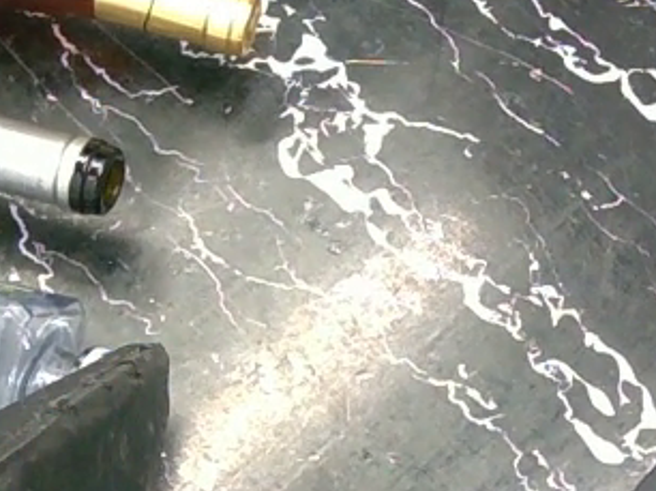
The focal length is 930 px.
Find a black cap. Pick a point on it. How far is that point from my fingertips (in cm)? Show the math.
Where the fingertips would meet: at (437, 370), depth ≈ 14.9 cm
Black cap: at (99, 174), depth ≈ 33.8 cm
Forward = object depth − fingertip depth = 33.8 − 14.9 = 18.9 cm
Right of the fingertips ≈ -12.6 cm
Down from the fingertips ≈ -4.9 cm
Distance = √(forward² + right² + down²) = √(18.9² + (-12.6)² + (-4.9)²) = 23.2 cm
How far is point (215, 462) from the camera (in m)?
0.366
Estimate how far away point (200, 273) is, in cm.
39.2
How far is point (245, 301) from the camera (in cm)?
39.0
